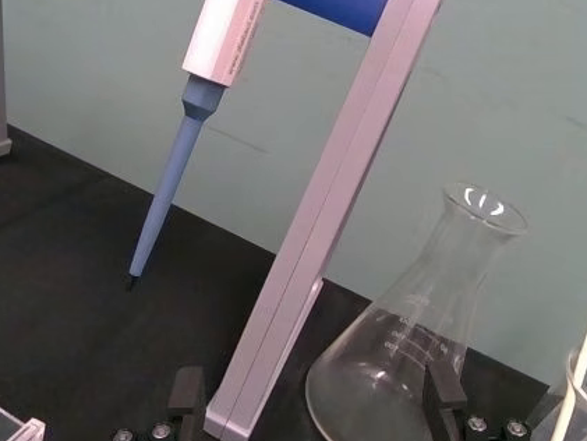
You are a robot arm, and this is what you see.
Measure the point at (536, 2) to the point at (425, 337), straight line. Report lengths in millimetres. 414 millimetres
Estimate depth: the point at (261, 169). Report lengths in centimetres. 70.5 centimetres
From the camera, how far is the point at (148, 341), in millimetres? 322 millimetres
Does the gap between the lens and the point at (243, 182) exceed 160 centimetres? No
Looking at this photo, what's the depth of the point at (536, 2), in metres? 0.529 metres
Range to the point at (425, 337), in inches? 10.5 inches
